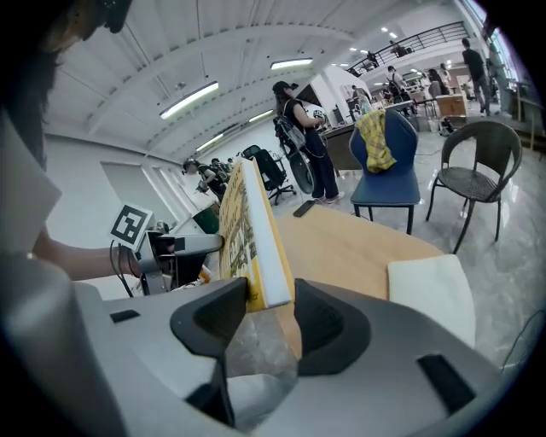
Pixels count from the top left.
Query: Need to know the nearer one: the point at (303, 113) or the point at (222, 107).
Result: point at (303, 113)
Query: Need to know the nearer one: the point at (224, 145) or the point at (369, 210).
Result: point at (369, 210)
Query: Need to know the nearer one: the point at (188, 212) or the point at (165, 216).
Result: point at (165, 216)
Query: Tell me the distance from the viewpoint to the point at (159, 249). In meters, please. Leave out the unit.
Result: 0.17
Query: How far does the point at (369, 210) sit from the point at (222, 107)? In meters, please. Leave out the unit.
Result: 4.28
